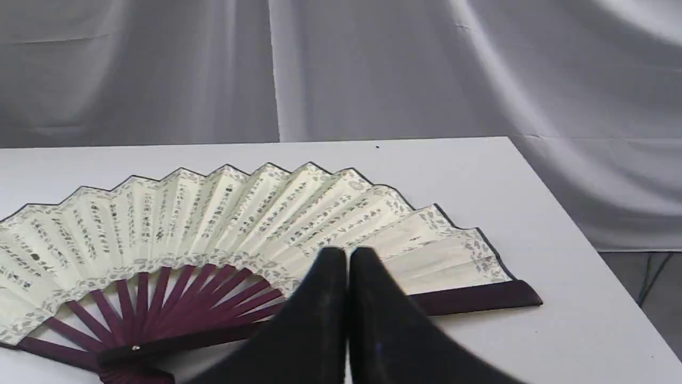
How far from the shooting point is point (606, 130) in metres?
1.510

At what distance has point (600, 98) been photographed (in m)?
1.463

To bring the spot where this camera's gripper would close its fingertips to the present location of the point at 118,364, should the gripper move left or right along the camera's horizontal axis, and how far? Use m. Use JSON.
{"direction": "left", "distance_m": 0.150}

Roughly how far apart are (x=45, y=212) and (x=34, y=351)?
22.3cm

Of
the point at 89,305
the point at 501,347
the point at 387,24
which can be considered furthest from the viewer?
the point at 387,24

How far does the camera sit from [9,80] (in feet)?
4.599

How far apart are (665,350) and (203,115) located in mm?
1295

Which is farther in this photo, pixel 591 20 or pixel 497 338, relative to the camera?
pixel 591 20

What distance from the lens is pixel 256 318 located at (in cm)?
36.0

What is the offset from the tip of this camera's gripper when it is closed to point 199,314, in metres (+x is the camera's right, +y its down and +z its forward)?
(-0.111, 0.084, 0.248)

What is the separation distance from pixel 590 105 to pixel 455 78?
439 millimetres

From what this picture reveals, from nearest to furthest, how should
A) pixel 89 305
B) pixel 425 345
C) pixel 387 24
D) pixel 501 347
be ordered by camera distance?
1. pixel 425 345
2. pixel 501 347
3. pixel 89 305
4. pixel 387 24

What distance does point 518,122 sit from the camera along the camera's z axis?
1.466 meters

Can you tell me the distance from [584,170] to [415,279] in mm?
1352

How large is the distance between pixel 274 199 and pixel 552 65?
1157mm

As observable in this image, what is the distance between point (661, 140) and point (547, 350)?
4.880 feet

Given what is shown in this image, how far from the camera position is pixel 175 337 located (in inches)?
13.27

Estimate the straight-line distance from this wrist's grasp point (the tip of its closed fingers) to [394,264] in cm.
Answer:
30.8

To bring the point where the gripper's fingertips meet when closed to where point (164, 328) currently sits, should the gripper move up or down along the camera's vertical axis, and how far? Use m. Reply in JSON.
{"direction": "down", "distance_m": 0.091}

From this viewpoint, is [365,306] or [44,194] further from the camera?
[44,194]

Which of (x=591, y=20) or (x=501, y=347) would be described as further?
(x=591, y=20)

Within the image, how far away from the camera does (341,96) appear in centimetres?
138.6

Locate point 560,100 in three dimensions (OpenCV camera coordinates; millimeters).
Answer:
(647, -193, 1454)

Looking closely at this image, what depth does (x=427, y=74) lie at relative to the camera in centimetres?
138.1

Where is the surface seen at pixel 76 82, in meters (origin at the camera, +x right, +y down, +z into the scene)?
(-0.782, -0.239, 1.414)

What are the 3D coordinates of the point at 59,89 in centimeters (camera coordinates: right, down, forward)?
(-83.5, -21.9, 142.0)

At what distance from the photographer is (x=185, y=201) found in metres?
0.546
